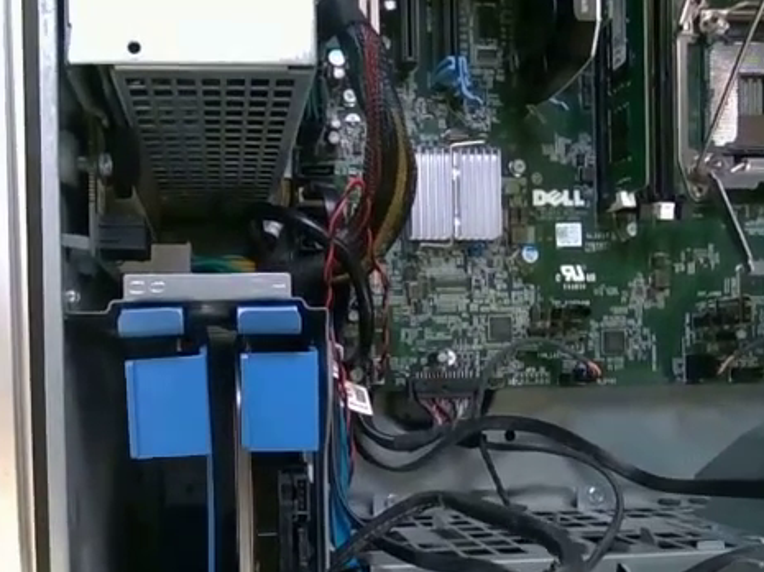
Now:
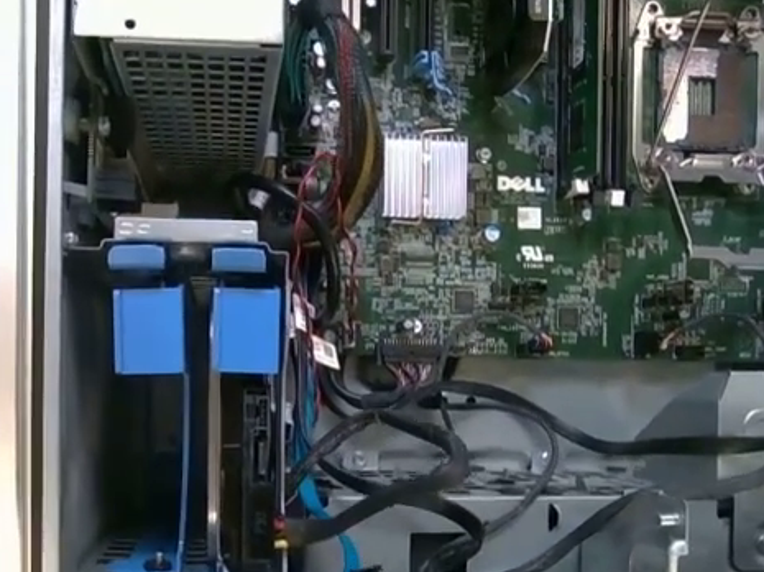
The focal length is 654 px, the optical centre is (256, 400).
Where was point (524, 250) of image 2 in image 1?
[564, 270]
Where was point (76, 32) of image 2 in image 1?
[71, 59]
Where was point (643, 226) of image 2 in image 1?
[692, 238]
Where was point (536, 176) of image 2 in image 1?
[574, 189]
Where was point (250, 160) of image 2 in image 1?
[267, 187]
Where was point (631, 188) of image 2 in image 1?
[681, 198]
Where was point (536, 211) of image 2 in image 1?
[576, 226]
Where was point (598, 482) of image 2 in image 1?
[659, 526]
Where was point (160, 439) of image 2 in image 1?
[174, 491]
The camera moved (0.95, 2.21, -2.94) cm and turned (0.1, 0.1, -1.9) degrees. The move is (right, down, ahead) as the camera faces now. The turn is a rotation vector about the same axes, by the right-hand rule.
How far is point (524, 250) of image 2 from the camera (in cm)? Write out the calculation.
Same point in image 1: (564, 270)
Lens distortion: small
Corrected for the turn = (564, 270) rotated by (-0.1, -0.1, 1.9) degrees = (567, 282)
Shift in x = 567 − 524 = 43 px
Pixels from centre = 567 − 256 = 311 px
Depth = (focal length × move right − pixels from centre × move ahead) / shift = (654 × 0.95 − 311 × (-2.94)) / 43 = (621.3 − (-914.34)) / 43 = 1535.64 / 43 = 35.7 cm
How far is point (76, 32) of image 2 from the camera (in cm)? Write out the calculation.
Same point in image 1: (71, 59)
Lens distortion: small
Corrected for the turn = (71, 59) rotated by (-0.1, -0.1, 1.9) degrees = (81, 54)
Shift in y = 54 − 32 = 22 px
Pixels from centre = 54 − 400 = -346 px
Depth = (focal length × move down − pixels from centre × move ahead) / shift = (654 × 2.21 − (-346) × (-2.94)) / 22 = (1445.34 − 1017.24) / 22 = 428.1 / 22 = 19.5 cm
